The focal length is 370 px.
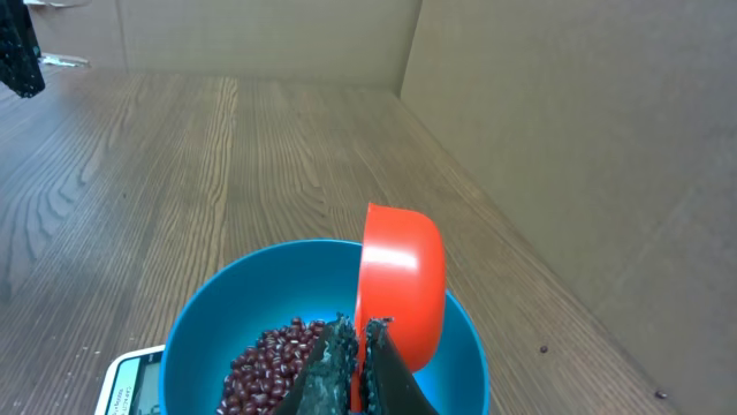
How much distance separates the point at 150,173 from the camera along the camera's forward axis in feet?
1.610

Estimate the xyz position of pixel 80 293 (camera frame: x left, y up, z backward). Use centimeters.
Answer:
(24.6, -7.6, -32.0)

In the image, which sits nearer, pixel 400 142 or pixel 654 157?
pixel 654 157

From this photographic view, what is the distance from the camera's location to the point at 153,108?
2.167ft

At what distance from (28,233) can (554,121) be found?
1.914ft

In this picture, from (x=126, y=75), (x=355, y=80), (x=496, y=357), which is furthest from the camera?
(x=355, y=80)

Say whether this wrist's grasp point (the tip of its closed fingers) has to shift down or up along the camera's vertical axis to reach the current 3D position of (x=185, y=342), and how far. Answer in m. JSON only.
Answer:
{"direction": "down", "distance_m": 0.038}

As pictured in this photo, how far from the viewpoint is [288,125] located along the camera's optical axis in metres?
0.695

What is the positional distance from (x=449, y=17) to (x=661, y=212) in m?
0.520

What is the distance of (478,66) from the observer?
0.605m

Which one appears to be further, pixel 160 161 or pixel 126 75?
pixel 126 75

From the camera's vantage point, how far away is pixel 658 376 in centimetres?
33.1

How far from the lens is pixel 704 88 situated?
29.8 cm

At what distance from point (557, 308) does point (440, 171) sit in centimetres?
29.8

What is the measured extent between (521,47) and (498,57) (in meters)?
0.050

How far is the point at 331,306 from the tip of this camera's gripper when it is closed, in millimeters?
195

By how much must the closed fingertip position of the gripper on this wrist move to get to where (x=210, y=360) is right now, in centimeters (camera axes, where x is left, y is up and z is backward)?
(9.2, -5.6, -12.5)

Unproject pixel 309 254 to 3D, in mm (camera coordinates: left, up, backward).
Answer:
(40, -35, -267)

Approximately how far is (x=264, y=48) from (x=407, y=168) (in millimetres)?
486

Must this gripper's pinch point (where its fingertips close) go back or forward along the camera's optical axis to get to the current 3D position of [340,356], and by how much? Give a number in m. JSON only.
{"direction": "back", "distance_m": 0.023}

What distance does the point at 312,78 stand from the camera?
0.915 metres

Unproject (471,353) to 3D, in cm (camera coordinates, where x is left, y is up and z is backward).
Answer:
(-6.0, -8.3, -21.0)

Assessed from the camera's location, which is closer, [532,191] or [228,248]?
[228,248]

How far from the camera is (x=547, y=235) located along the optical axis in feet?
1.511

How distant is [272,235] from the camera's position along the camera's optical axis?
42.3 cm

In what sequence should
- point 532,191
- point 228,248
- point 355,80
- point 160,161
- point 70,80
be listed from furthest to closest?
point 355,80
point 70,80
point 160,161
point 532,191
point 228,248
